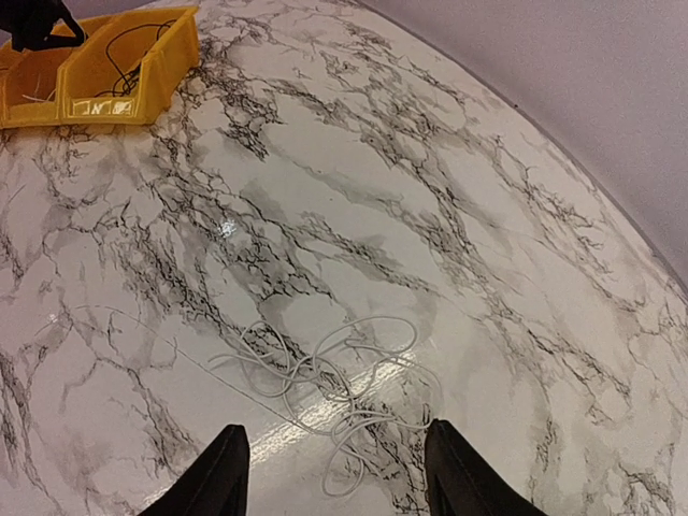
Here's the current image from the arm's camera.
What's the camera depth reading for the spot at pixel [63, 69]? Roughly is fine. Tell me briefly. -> The camera depth at the spot at pixel [63, 69] is 30cm.
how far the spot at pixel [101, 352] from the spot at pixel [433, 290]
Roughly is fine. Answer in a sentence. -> The vector from the spot at pixel [101, 352] to the spot at pixel [433, 290] has a length of 26cm.
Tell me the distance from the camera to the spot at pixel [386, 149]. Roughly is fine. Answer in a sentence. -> Relative to the camera, the spot at pixel [386, 149] sits at a depth of 36cm.
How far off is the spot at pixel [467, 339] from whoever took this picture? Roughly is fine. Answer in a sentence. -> From the viewpoint of this photo, the spot at pixel [467, 339] is 26cm away.
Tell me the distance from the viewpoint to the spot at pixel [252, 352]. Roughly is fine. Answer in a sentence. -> The camera is separated from the spot at pixel [252, 352] by 25cm.
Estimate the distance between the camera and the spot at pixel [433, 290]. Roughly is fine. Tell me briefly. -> The camera depth at the spot at pixel [433, 290] is 28cm.
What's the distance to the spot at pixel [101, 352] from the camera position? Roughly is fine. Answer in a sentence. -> The photo places the spot at pixel [101, 352] at a depth of 24cm.
